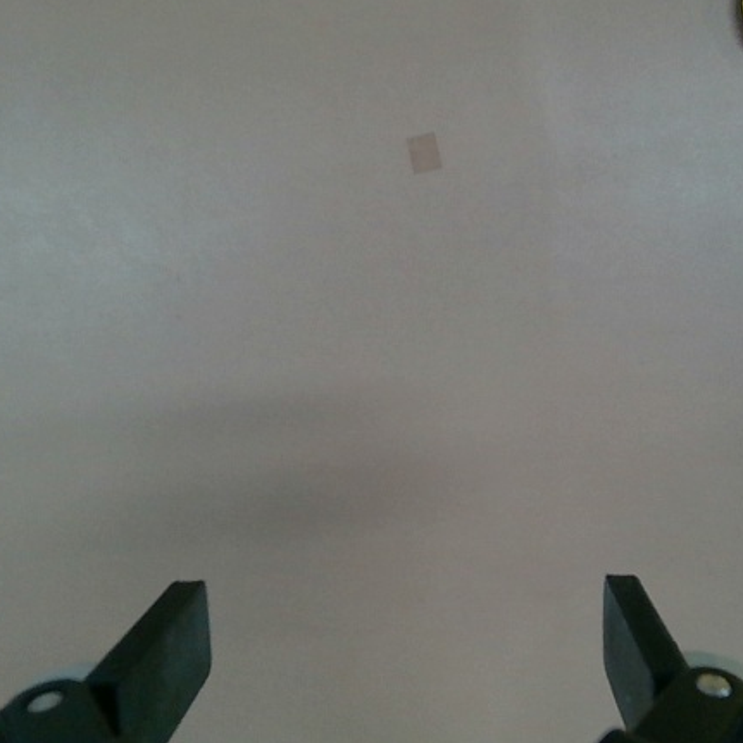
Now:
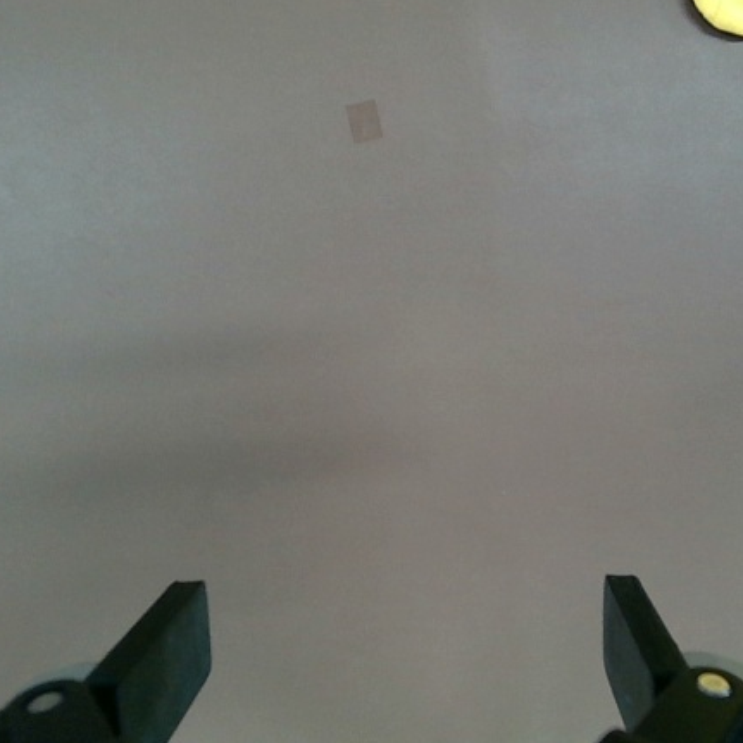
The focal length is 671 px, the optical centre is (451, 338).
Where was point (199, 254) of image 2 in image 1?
[262, 280]
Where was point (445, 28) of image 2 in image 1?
[503, 63]
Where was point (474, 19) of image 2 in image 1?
[531, 55]
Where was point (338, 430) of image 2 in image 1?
[392, 456]
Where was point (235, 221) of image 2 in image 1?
[298, 248]
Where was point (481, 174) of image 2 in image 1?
[537, 203]
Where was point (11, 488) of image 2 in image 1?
[75, 506]
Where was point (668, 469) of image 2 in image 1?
[730, 505]
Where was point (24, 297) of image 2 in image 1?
[98, 320]
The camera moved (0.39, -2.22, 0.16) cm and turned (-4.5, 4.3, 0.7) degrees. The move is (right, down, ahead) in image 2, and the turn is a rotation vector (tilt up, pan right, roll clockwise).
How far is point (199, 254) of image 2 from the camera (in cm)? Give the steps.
Match in image 1: (262, 280)
Lens distortion: small
Without the rotation = (262, 280) rotated by (4.5, -4.3, -0.7) degrees = (203, 227)
Parallax in y = 227 - 254 = -27 px
Pixels from centre = 227 - 338 = -111 px
Depth = (focal length × move down - pixels from centre × move ahead) / parallax = (671 × (-2.22) - (-111) × 0.16) / (-27) = (-1489.62 - (-17.76)) / (-27) = -1471.86 / (-27) = 54.5 cm
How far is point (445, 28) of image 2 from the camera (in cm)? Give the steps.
Match in image 1: (503, 63)
Lens distortion: small
Without the rotation = (503, 63) rotated by (4.5, -4.3, -0.7) degrees = (450, 0)
Parallax in y = 0 - 28 = -28 px
Pixels from centre = 0 - 338 = -338 px
Depth = (focal length × move down - pixels from centre × move ahead) / parallax = (671 × (-2.22) - (-338) × 0.16) / (-28) = (-1489.62 - (-54.08)) / (-28) = -1435.54 / (-28) = 51.3 cm
